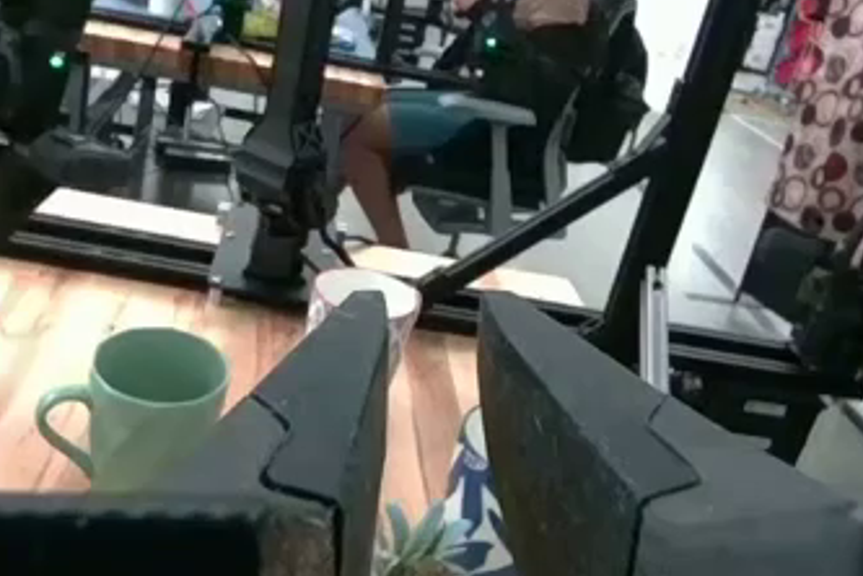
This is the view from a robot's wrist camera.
What forward advance puts the fingertips level with the teal mug in centimetres? Just the number.
32.7
I'm trying to aim at the teal mug — tell me the sideways and up/down shift. I need it in centimetres. Just the number. Positive means right and down.
(-15.0, 24.2)
